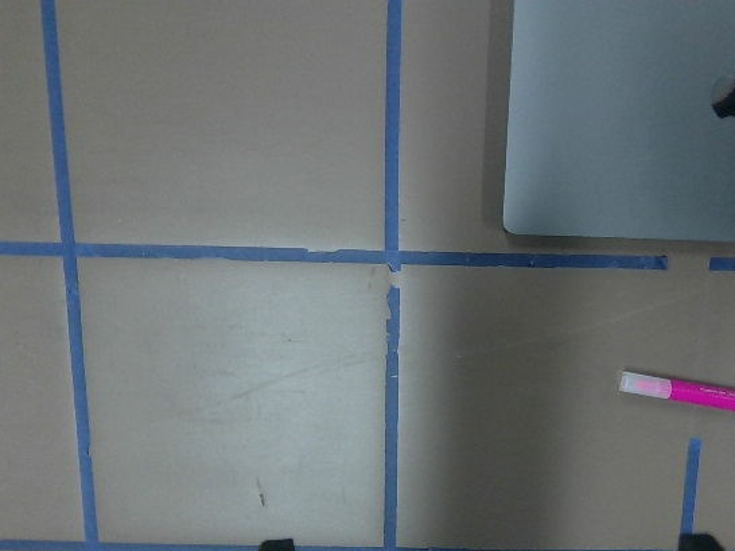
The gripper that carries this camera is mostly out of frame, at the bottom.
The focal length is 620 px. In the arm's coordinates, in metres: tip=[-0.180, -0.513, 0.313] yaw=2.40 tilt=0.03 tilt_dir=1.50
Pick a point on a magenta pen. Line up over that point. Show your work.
Magenta pen: pixel (644, 384)
Going straight down, the gripper lands at: (446, 343)
Gap right in the picture ≈ 0.153 m
Gap up in the picture ≈ -0.035 m
Picture right, in the arm's axes = (cos(yaw), sin(yaw)) = (cos(2.40), sin(2.40)) = (-0.737, 0.675)
Picture up, in the arm's axes = (-sin(yaw), cos(yaw)) = (-0.675, -0.737)
Move = gap right × picture right + gap up × picture up = 0.153 × (-0.737, 0.675) + (-0.035) × (-0.675, -0.737) = (-0.089, 0.129) m
Target = tip + move = (-0.180, -0.513) + (-0.089, 0.129) = (-0.269, -0.384) m
Length of the move = √((-0.089)² + 0.129²) = 0.157 m
Lined up already (within 0.02 m)? 0.157 ≥ 0.02, so no
